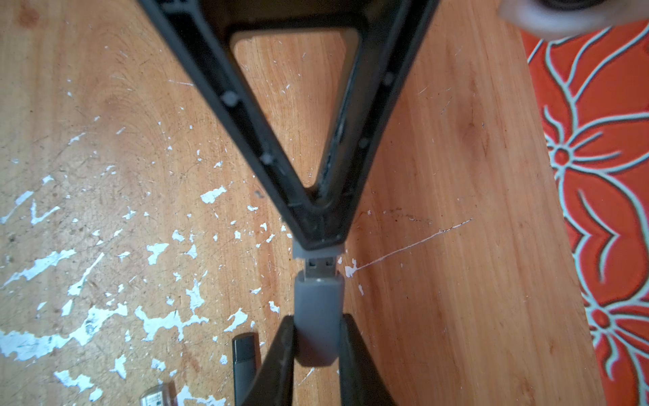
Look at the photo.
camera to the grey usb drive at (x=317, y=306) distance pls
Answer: 85mm
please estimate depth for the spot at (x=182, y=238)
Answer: 181mm
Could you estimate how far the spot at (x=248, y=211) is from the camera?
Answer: 200mm
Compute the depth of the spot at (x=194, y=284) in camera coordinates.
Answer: 179mm
